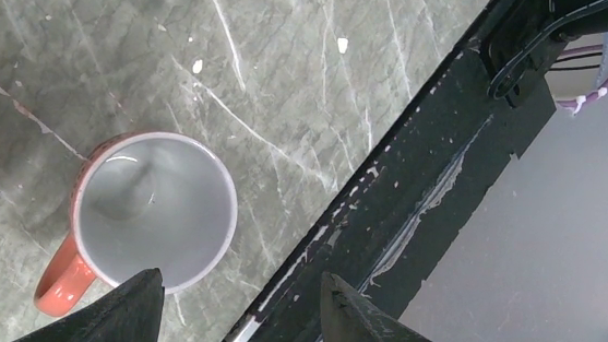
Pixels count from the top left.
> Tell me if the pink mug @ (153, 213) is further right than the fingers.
no
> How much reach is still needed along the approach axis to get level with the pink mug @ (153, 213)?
3.8 inches
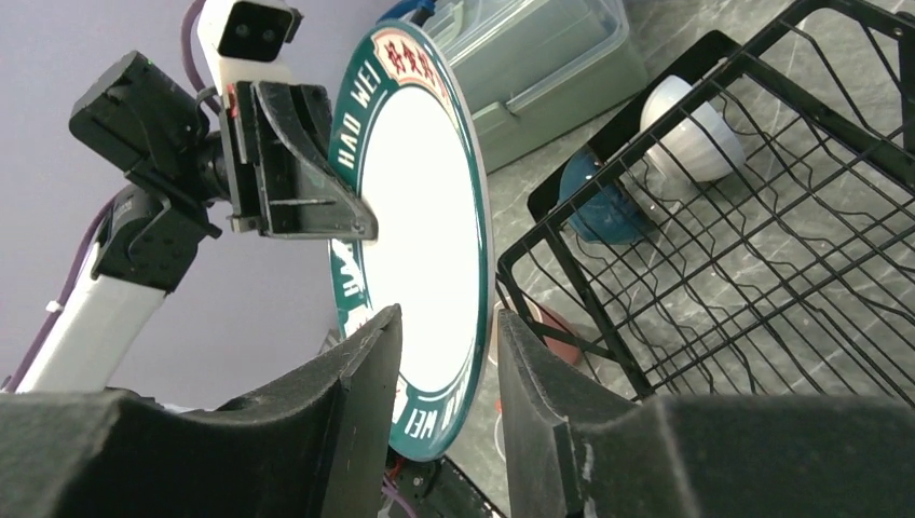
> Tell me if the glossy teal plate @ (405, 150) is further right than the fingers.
no
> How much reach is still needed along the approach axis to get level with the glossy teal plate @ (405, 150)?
4.4 inches
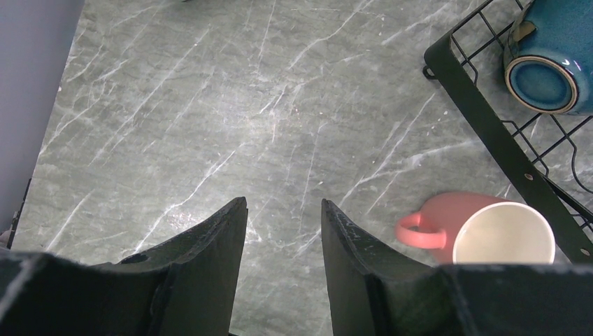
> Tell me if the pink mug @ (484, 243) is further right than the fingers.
yes
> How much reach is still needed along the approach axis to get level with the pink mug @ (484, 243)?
2.3 inches
